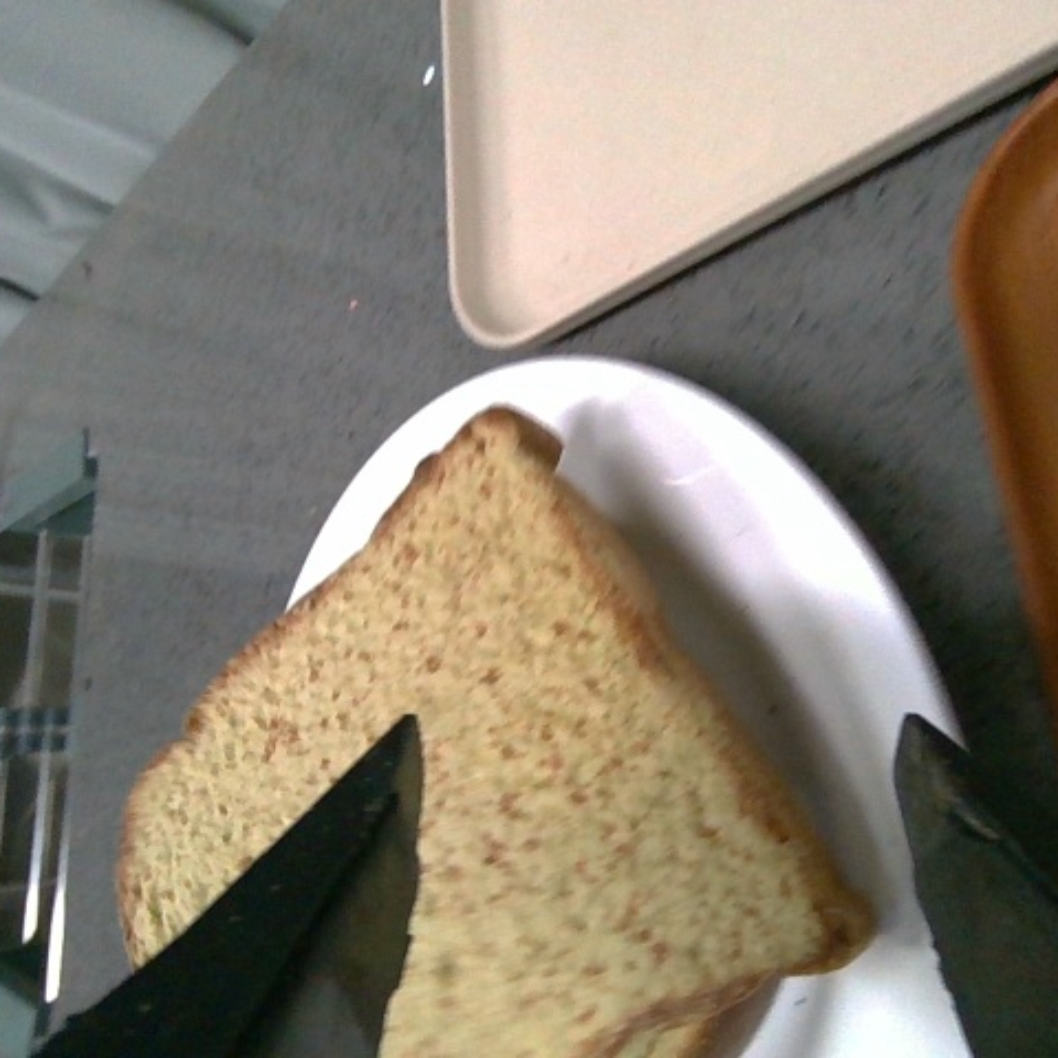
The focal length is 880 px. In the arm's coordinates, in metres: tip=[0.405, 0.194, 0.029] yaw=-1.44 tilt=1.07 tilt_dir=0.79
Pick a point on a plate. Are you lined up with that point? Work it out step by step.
Plate: pixel (776, 596)
Where the gripper would land, going straight down: (875, 743)
Gap right in the picture ≈ -0.017 m
Gap up in the picture ≈ 0.025 m
Picture right, in the arm's axes = (cos(yaw), sin(yaw)) = (cos(-1.44), sin(-1.44)) = (0.130, -0.991)
Picture up, in the arm's axes = (-sin(yaw), cos(yaw)) = (0.991, 0.130)
Move = gap right × picture right + gap up × picture up = -0.017 × (0.130, -0.991) + 0.025 × (0.991, 0.130) = (0.023, 0.020) m
New position = tip + move = (0.405, 0.194) + (0.023, 0.020) = (0.428, 0.214) m
Distance to move = √(0.023² + 0.020²) = 0.030 m
Lined up (within 0.02 m)? 0.030 ≥ 0.02, so no
